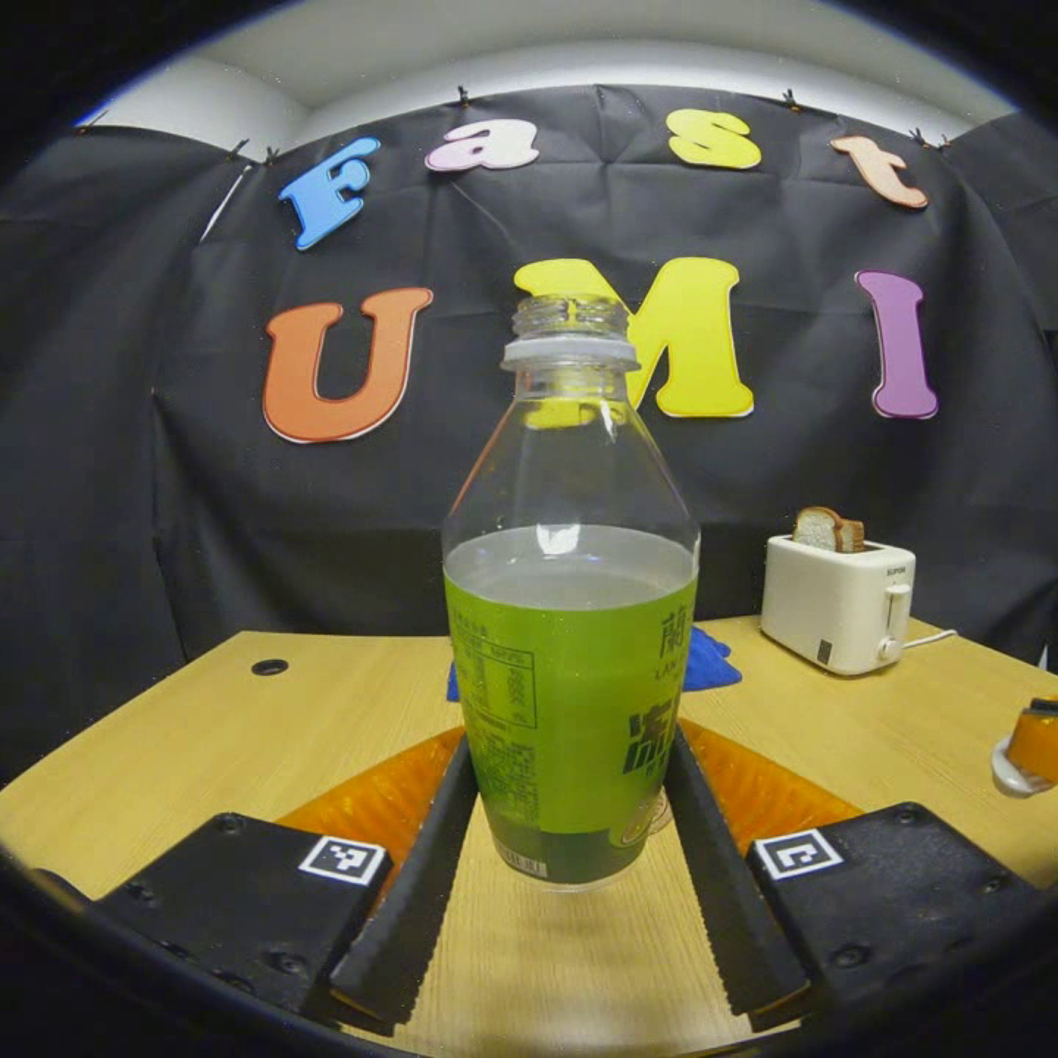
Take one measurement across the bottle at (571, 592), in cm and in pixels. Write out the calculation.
True span ≈ 5.2 cm
Opposite edges: (445, 592), (694, 592)
Apparent span = 694 - 445 = 249 px
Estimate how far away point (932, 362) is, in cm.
57.5
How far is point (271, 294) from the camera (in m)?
0.60
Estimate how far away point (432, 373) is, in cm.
61.3
